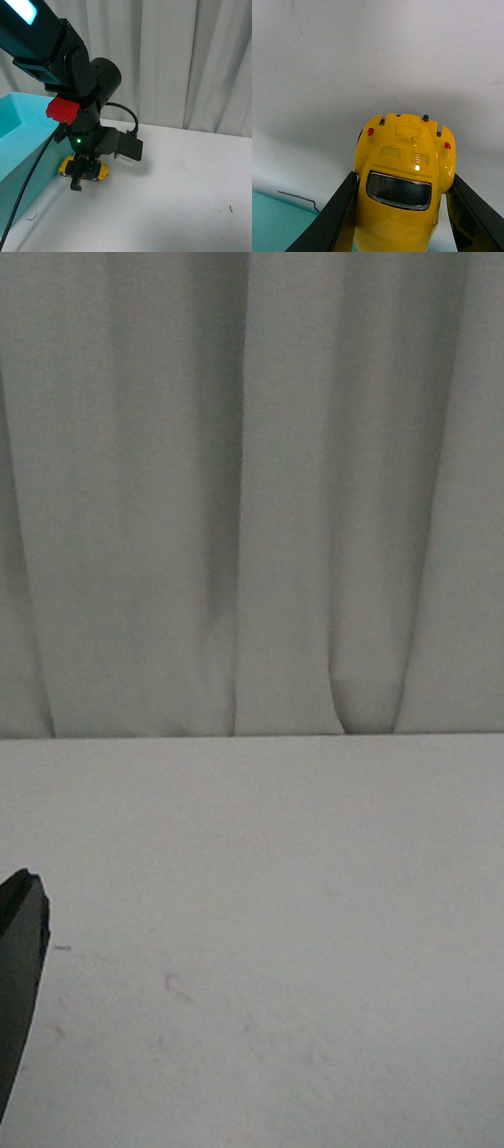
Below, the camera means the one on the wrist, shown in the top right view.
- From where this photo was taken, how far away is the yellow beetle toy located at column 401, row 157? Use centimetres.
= 7.8
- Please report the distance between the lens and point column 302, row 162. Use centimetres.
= 15.4
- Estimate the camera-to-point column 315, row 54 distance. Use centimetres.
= 10.8
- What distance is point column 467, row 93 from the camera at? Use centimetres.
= 9.5
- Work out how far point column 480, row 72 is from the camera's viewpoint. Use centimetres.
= 9.0
